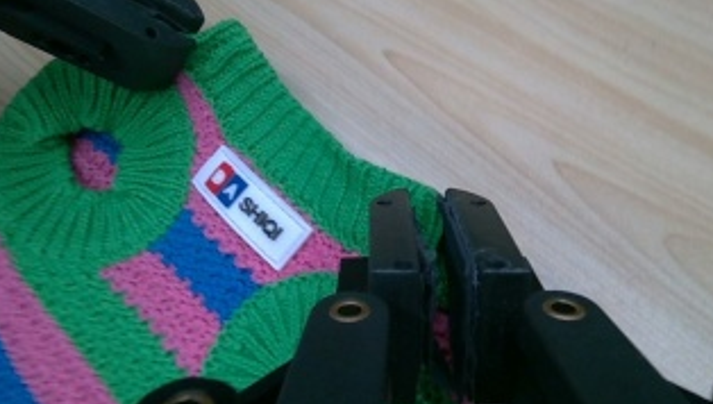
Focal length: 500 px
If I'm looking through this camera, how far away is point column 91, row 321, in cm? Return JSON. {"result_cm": 11.7}
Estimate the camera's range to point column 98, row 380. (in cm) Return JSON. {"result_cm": 10.6}
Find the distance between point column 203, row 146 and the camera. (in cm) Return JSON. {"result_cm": 14.0}
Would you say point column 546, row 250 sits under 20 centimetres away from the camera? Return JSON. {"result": true}
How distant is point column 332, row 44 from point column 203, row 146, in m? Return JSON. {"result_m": 0.078}
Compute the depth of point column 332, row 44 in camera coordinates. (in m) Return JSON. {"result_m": 0.193}
